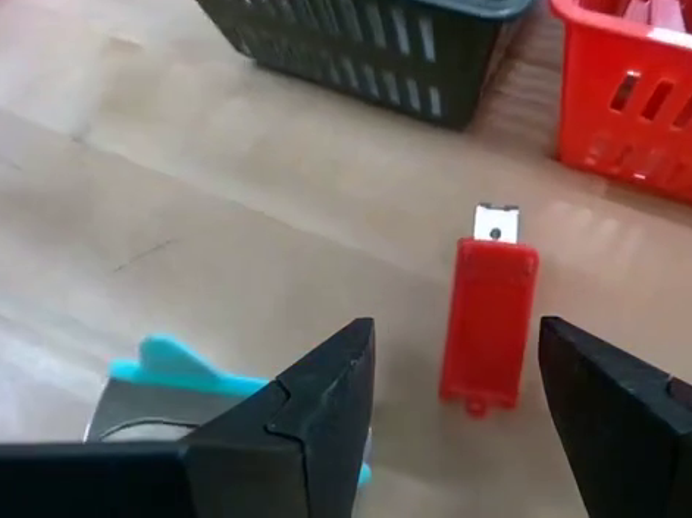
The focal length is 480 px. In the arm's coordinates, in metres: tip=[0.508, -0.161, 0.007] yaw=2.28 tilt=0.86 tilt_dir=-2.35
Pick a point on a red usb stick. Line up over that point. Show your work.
Red usb stick: pixel (488, 322)
Spot straight below the gripper: (464, 335)
Gap right in the picture: about 0.006 m
Gap up in the picture: about -0.001 m
Picture right, in the arm's axes = (cos(yaw), sin(yaw)) = (cos(2.28), sin(2.28)) = (-0.651, 0.759)
Picture up, in the arm's axes = (-sin(yaw), cos(yaw)) = (-0.759, -0.651)
Move = gap right * picture right + gap up * picture up = 0.006 * (-0.651, 0.759) + (-0.001) * (-0.759, -0.651) = (-0.003, 0.005) m
Target = tip + move = (0.508, -0.161) + (-0.003, 0.005) = (0.505, -0.156) m
Length of the move = sqrt((-0.003)^2 + 0.005^2) = 0.006 m
Already lined up (within 0.02 m)? 0.006 < 0.02, so yes
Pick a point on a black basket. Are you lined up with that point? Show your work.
Black basket: pixel (366, 56)
Spot straight below the gripper: (464, 335)
Gap right in the picture: about -0.023 m
Gap up in the picture: about 0.075 m
Picture right, in the arm's axes = (cos(yaw), sin(yaw)) = (cos(2.28), sin(2.28)) = (-0.651, 0.759)
Picture up, in the arm's axes = (-sin(yaw), cos(yaw)) = (-0.759, -0.651)
Move = gap right * picture right + gap up * picture up = -0.023 * (-0.651, 0.759) + 0.075 * (-0.759, -0.651) = (-0.042, -0.066) m
Target = tip + move = (0.508, -0.161) + (-0.042, -0.066) = (0.466, -0.227) m
Length of the move = sqrt((-0.042)^2 + (-0.066)^2) = 0.078 m
Lined up (within 0.02 m)? 0.078 >= 0.02, so no
